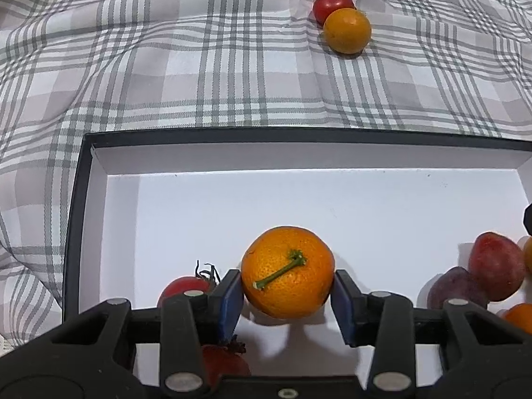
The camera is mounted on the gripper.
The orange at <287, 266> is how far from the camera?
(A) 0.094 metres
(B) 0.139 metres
(B) 0.139 metres
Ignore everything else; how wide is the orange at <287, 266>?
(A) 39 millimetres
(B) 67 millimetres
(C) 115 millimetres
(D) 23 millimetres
(A) 39 millimetres
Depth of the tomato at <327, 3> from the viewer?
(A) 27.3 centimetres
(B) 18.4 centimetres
(A) 27.3 centimetres
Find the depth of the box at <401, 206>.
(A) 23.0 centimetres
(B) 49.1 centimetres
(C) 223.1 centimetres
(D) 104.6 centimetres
(A) 23.0 centimetres
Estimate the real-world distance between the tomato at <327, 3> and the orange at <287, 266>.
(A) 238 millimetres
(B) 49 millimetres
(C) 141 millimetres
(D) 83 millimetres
(A) 238 millimetres
